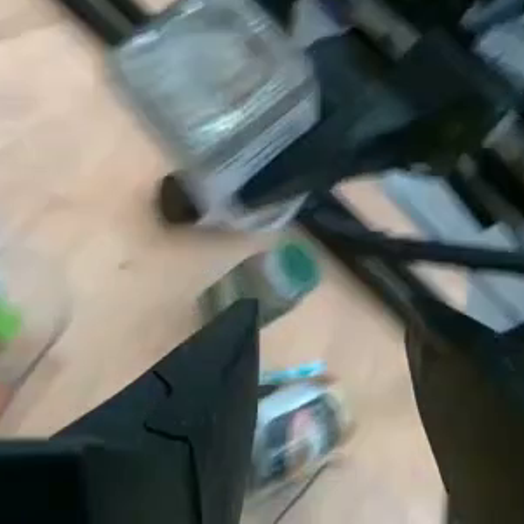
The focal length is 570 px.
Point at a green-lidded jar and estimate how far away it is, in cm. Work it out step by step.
Location: (274, 279)
Endpoints: (242, 261), (278, 315)
Apparent size = √((278 - 242)² + (315 - 261)²) = 65 px
Actual size ≈ 4.9 cm
Distance = focal length × actual size / apparent size = 570 × 4.9 / 65 = 43.0 cm
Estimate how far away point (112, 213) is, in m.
0.465
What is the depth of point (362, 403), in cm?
53.9
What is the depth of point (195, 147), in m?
0.151
